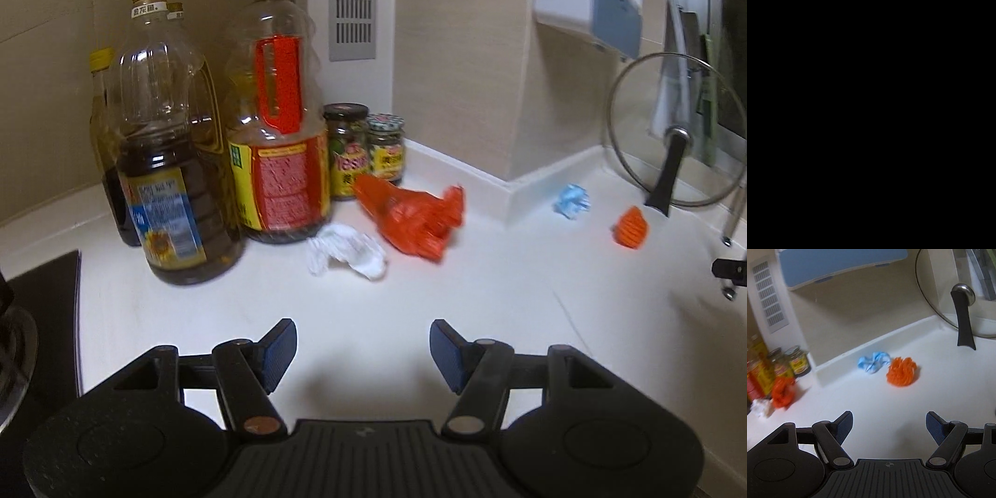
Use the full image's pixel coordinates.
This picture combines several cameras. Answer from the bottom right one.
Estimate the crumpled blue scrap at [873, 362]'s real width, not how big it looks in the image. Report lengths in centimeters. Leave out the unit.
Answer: 4.6
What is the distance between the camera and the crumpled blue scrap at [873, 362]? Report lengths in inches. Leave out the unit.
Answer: 16.2
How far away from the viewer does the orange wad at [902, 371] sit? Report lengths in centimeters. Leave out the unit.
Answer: 32.9
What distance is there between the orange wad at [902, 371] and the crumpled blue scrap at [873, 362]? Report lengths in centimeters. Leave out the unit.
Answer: 10.7
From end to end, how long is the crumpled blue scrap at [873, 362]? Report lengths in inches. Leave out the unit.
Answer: 3.5
